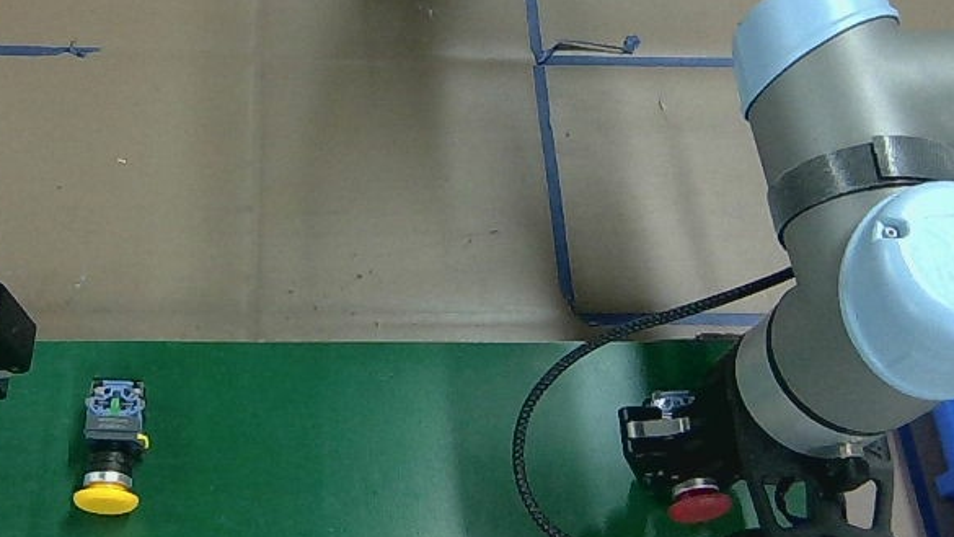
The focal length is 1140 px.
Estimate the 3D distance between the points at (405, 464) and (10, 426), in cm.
25.8
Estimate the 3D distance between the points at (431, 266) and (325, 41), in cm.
22.7
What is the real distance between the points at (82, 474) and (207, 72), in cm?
36.4
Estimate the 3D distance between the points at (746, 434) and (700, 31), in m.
0.525
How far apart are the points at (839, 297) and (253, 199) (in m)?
0.524
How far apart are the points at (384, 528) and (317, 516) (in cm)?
4.3
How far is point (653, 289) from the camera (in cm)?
88.6
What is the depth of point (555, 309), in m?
0.870
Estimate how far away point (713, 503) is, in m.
0.707
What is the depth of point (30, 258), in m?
0.871
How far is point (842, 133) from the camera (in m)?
0.488
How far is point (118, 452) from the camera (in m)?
0.713
